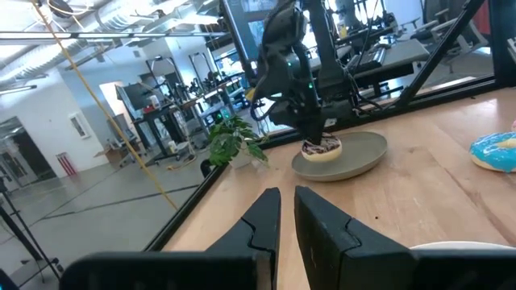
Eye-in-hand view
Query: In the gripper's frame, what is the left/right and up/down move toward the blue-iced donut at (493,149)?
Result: 31.4 centimeters right; 7.0 centimeters down
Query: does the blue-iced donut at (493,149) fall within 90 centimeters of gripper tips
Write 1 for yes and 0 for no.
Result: 1
